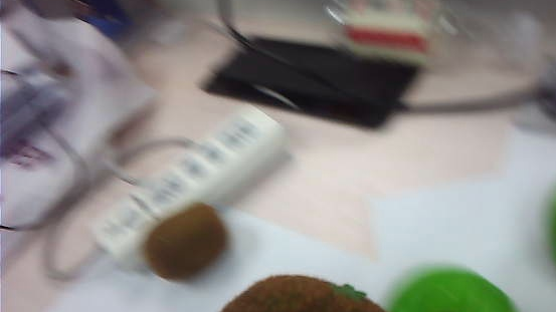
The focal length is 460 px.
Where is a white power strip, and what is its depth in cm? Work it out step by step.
Location: (248, 142)
Edge pixels: (107, 251), (273, 121)
Size in the image = √((273 - 107)² + (251 - 121)²) = 211 px
Real size ≈ 19.1 cm
Depth = focal length · real size / size in the image = 460 · 19.1 / 211 = 41.6 cm
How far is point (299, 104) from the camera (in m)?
0.502
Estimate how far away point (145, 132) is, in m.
0.556
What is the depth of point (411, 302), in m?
0.257
